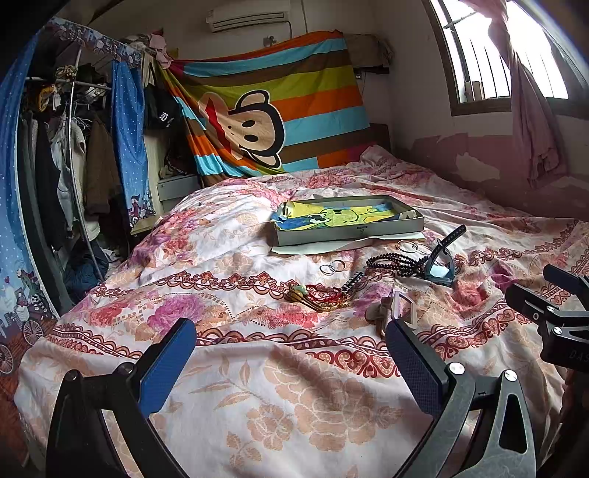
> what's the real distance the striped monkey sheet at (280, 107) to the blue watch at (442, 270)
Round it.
1.71m.
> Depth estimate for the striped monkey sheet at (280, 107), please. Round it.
1.50m.
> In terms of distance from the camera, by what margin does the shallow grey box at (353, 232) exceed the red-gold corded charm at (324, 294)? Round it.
0.11m.
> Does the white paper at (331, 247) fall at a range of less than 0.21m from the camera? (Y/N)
N.
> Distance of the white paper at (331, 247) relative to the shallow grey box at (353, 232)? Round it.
0.06m.
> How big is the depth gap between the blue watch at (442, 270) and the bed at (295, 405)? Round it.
0.18m.
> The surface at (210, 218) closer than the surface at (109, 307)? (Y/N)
N.
